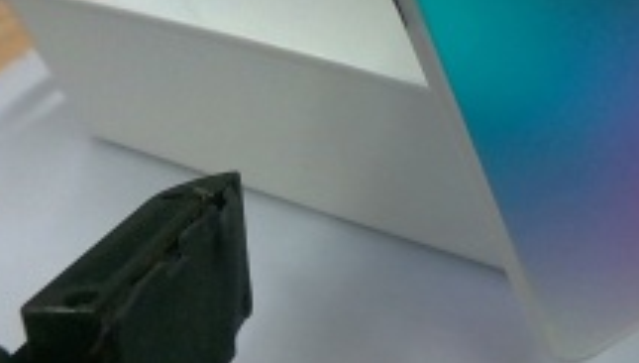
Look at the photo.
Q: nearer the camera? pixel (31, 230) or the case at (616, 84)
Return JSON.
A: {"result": "case at (616, 84)"}
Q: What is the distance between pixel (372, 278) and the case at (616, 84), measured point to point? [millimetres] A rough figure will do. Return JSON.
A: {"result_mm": 163}
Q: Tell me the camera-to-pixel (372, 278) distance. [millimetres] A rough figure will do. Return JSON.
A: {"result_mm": 271}
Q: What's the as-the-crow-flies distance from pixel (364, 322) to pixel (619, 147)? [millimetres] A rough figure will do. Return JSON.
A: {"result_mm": 148}
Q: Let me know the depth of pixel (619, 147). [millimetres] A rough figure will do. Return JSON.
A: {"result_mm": 132}
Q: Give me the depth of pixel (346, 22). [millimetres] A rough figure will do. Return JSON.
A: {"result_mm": 323}
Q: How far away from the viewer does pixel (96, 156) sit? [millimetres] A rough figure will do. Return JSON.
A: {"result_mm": 342}
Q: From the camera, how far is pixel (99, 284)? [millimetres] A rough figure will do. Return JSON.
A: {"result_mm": 70}
